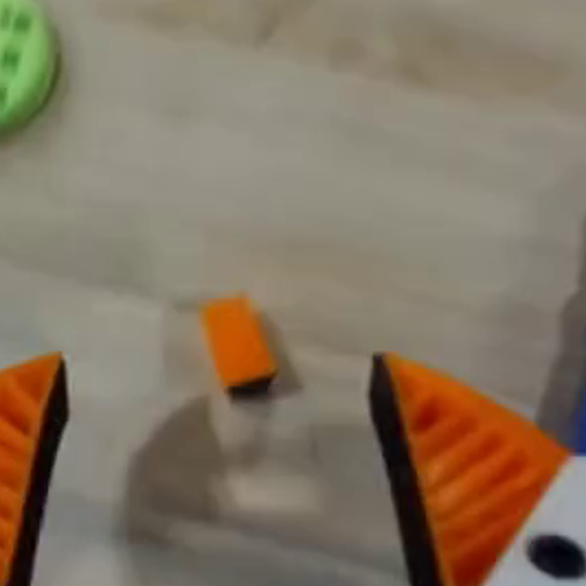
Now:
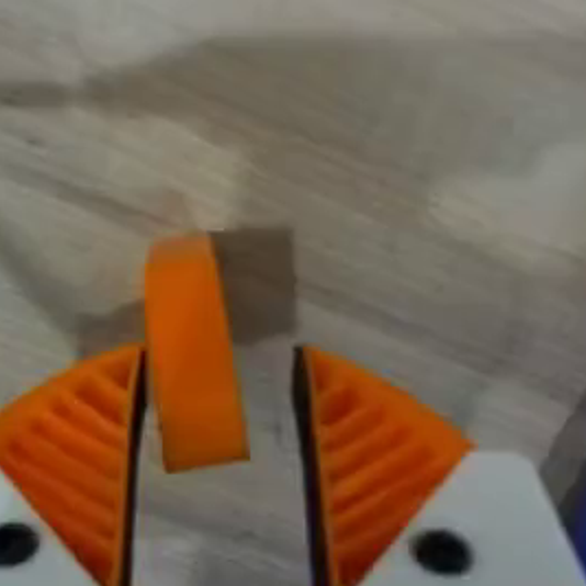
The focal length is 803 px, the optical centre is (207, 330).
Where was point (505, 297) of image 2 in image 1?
[463, 332]
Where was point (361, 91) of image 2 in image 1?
[332, 210]
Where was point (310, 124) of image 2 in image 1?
[303, 234]
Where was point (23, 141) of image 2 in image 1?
[117, 267]
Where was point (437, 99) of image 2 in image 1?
[384, 209]
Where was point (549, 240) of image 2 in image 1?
[484, 289]
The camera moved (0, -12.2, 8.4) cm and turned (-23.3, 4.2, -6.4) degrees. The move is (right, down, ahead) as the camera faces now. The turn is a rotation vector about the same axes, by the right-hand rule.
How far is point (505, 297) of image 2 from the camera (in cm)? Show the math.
Match in image 1: (463, 332)
Lens distortion: small
With the camera's turn undone = (463, 332) rotated by (23.3, -4.2, 6.4) degrees = (433, 19)
Disparity in y = 19 - 297 = -278 px
Pixels from centre = 19 - 330 = -311 px
Depth = (focal length × move down - pixels from centre × move ahead) / disparity = (803 × (-12.2) - (-311) × 8.4) / (-278) = (-9796.6 - (-2612.4)) / (-278) = -7184.2 / (-278) = 25.8 cm
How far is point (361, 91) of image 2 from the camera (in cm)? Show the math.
Match in image 1: (332, 210)
Lens distortion: small
With the camera's turn undone = (332, 210) rotated by (23.3, -4.2, 6.4) degrees = (321, -149)
Disparity in y = -149 - 91 = -240 px
Pixels from centre = -149 - 330 = -479 px
Depth = (focal length × move down - pixels from centre × move ahead) / disparity = (803 × (-12.2) - (-479) × 8.4) / (-240) = (-9796.6 - (-4023.6)) / (-240) = -5773 / (-240) = 24.1 cm
